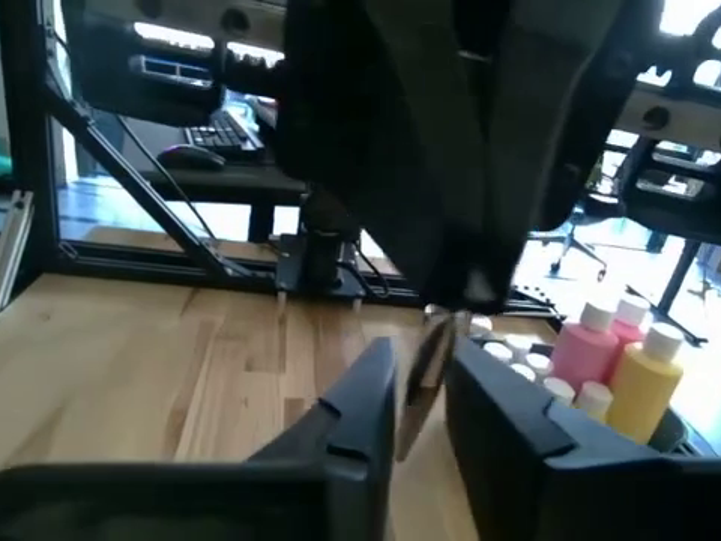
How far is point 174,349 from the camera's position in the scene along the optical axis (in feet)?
1.788

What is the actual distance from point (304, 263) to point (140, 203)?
231 millimetres

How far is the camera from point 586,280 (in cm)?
332.1

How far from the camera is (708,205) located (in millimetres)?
139

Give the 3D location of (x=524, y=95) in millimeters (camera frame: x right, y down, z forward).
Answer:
(27, -29, 79)

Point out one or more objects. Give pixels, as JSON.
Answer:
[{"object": "thin paintbrush", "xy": [415, 386]}]

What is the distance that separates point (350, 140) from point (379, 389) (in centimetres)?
5.9

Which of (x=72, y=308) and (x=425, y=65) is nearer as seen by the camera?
(x=425, y=65)

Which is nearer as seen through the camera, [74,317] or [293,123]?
[293,123]

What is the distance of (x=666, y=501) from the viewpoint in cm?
3.8

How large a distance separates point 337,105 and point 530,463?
0.081 m

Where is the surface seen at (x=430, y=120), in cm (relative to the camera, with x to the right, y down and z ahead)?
(1.1, -2.3, 7.4)

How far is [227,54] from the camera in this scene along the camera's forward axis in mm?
125

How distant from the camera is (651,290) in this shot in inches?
131.21

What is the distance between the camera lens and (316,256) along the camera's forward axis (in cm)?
69.8

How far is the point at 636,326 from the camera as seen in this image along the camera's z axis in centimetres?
44.6

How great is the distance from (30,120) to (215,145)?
511 mm

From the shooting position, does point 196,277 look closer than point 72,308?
No
